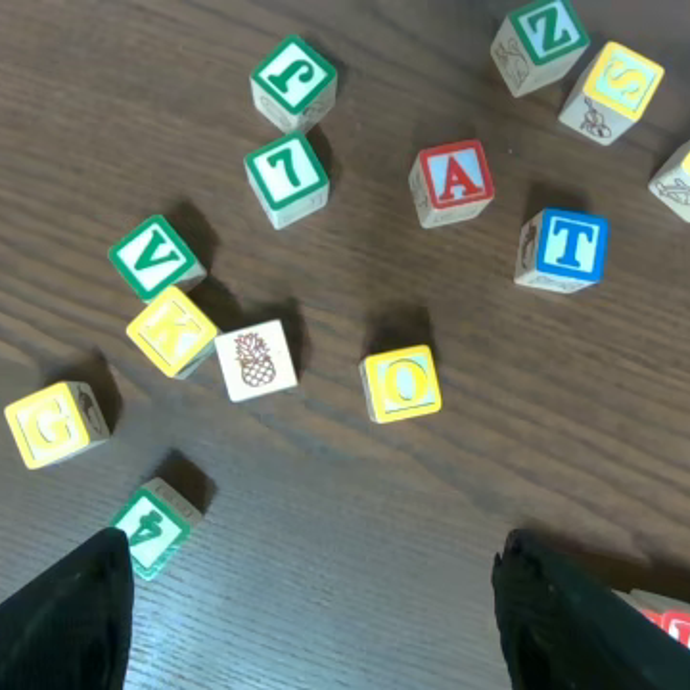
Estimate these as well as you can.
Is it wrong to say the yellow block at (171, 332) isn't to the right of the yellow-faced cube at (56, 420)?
Yes

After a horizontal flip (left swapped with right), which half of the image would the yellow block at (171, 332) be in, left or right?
Right

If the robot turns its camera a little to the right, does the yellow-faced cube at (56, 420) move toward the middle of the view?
No

